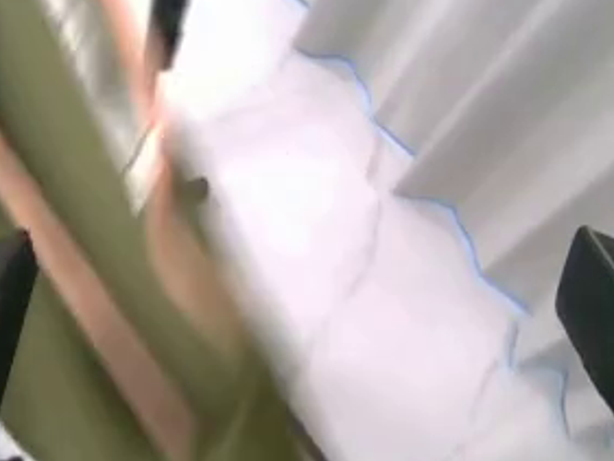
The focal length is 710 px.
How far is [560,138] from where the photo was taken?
1283 mm

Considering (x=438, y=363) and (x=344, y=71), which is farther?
(x=344, y=71)

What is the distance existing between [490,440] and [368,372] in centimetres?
26.7

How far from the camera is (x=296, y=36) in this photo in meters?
1.60

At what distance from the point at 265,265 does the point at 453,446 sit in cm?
48.1

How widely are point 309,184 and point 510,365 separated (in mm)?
540

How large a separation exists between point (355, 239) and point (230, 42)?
20.41 inches

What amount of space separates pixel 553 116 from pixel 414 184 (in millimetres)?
328

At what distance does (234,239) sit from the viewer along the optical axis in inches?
52.81

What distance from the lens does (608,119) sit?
1.19 metres

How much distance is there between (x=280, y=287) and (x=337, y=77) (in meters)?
0.56

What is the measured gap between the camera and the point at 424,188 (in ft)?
4.98

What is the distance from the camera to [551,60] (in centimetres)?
120.7

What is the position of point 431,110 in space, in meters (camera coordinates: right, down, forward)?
(0.250, -0.245, 1.492)

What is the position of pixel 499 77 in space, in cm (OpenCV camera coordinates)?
(33.0, -26.5, 127.6)

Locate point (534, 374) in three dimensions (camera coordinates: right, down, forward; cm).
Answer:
(44.8, 28.7, 143.5)

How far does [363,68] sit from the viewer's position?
1610 millimetres

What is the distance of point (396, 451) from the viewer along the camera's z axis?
126.0 centimetres

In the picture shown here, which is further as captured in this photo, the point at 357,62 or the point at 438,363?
the point at 357,62

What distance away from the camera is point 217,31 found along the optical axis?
156.9 centimetres

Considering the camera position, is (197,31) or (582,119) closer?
(582,119)
